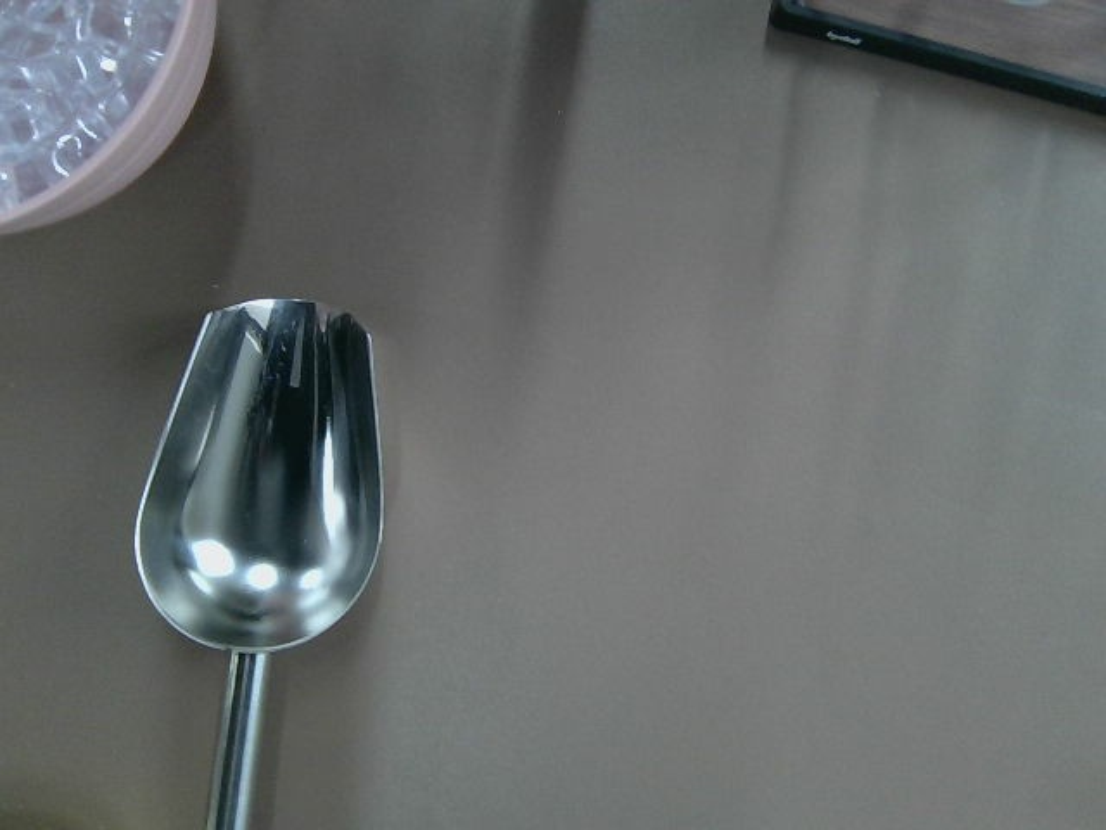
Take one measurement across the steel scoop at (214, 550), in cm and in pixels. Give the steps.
True size ≈ 9.2 cm
Edge pixels: (138, 525), (356, 597)
Size in the image = √((356 − 138)² + (597 − 525)²) = 230 px
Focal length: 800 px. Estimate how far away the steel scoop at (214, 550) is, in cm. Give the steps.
Depth = focal length × true size / size in the image = 800 × 9.2 / 230 = 32.0 cm
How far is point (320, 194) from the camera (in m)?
0.356
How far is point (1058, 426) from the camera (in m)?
0.385
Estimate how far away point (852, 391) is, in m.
0.377
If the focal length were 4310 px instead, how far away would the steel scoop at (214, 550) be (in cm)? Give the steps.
Depth = focal length × true size / size in the image = 4310 × 9.2 / 230 = 172.4 cm
